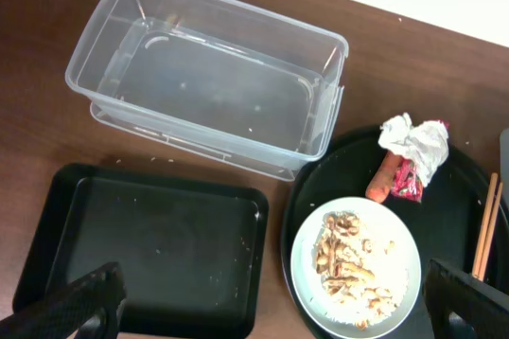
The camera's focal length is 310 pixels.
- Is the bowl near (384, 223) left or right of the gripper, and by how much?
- 15.8 centimeters to the right
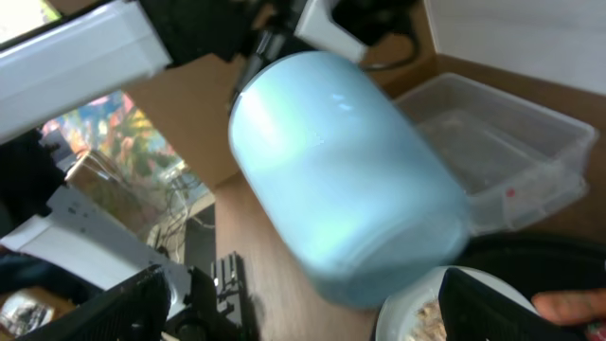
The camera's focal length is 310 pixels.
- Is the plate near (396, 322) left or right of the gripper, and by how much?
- 12.7 centimeters to the right
